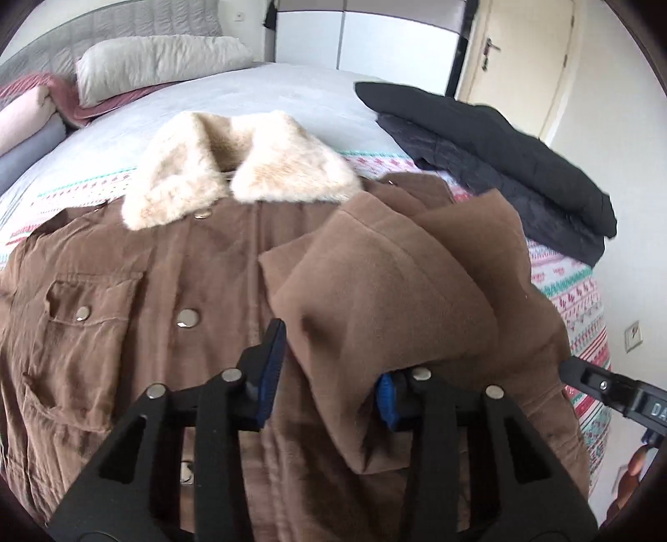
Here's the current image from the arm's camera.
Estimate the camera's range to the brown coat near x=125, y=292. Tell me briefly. About 167 millimetres from the camera.
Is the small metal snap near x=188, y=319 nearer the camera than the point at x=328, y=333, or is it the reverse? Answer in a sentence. The point at x=328, y=333 is in front.
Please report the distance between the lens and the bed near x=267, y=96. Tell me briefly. Depth: 610 millimetres.
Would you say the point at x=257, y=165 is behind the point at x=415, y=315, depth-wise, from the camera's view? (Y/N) Y
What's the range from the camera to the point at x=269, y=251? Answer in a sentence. The point at x=269, y=251 sits about 184 millimetres away.
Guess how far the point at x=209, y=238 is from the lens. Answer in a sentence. The depth is 204 millimetres.
